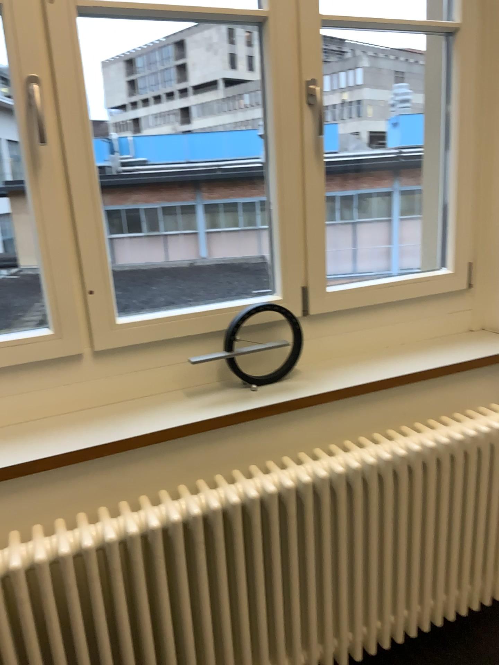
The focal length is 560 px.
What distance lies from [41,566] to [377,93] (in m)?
2.07

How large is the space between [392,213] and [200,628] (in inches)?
65.2

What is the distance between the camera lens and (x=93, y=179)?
1325 millimetres

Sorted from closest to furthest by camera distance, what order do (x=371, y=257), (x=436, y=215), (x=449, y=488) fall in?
(x=449, y=488)
(x=436, y=215)
(x=371, y=257)

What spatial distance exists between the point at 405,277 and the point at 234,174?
199 centimetres

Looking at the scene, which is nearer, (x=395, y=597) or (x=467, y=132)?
(x=395, y=597)

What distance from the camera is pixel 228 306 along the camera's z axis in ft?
4.98

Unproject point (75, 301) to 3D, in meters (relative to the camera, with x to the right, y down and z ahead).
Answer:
(-0.42, -0.06, 1.36)

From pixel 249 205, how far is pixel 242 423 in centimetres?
245

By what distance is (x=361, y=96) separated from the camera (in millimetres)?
2361

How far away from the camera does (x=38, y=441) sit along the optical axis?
127 cm

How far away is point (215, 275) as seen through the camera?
414cm

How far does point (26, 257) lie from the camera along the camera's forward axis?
269 centimetres

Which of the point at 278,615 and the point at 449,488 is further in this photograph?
the point at 449,488

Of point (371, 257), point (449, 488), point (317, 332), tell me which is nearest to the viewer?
point (449, 488)

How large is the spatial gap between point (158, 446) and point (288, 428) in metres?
0.35

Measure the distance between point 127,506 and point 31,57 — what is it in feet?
3.31

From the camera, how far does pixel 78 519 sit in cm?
121

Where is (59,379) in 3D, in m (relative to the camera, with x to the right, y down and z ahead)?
(-0.47, 0.14, 1.40)

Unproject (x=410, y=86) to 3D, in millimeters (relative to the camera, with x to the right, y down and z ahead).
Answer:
(604, -892, 2070)

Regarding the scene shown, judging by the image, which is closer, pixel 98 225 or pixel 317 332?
pixel 98 225

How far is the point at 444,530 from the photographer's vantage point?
157 cm

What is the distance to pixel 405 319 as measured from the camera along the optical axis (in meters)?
1.80
